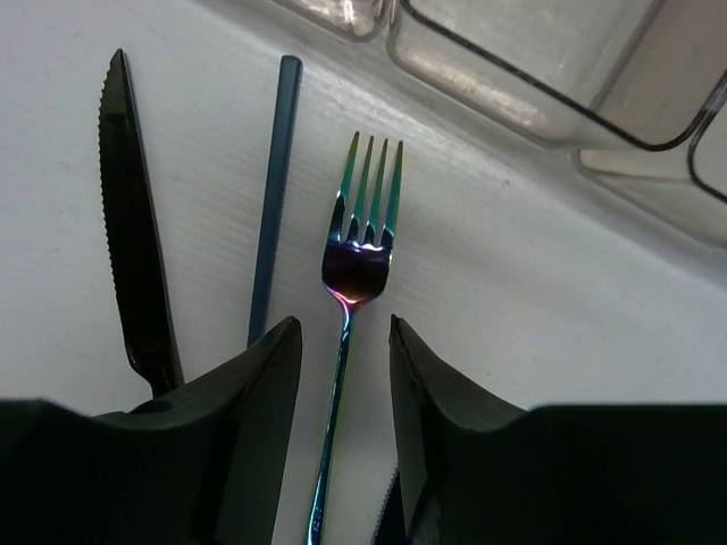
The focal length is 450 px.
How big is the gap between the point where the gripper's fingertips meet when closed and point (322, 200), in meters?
0.05

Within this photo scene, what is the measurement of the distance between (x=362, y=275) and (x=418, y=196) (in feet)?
0.12

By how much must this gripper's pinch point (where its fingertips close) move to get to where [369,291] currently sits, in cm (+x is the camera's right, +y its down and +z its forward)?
(0.9, -1.2, 2.0)

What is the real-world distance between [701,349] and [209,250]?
20.5 centimetres

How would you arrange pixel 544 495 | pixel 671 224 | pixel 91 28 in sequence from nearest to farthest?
1. pixel 544 495
2. pixel 91 28
3. pixel 671 224

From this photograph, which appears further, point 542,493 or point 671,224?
point 671,224

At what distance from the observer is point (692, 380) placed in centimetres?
18.8

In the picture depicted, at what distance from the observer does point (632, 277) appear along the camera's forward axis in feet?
0.57

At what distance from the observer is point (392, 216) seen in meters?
0.16

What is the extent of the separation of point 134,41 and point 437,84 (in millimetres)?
105

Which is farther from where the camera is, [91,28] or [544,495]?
[91,28]

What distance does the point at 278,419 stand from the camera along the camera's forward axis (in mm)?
109

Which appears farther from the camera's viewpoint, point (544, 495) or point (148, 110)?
point (148, 110)

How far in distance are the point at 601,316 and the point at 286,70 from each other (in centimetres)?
15.3

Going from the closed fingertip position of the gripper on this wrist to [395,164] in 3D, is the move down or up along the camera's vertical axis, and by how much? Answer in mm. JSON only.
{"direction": "up", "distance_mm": 58}

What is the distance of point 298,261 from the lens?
172 millimetres

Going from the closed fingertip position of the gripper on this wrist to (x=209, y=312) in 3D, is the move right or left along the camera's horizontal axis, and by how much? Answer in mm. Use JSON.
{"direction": "left", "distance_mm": 55}

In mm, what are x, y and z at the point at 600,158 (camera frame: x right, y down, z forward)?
(86, -44, 161)

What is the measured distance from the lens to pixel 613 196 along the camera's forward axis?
166 mm

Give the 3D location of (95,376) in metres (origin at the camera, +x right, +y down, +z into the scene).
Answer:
(-0.112, 0.041, 0.185)

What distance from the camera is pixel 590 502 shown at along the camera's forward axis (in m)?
0.03

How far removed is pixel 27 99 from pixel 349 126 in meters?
0.11

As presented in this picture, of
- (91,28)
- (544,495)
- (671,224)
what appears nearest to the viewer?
(544,495)

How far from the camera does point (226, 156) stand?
0.16 metres

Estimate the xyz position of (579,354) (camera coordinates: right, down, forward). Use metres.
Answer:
(0.090, 0.031, 0.184)

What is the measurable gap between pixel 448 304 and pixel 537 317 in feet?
0.12

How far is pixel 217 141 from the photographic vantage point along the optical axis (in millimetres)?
159
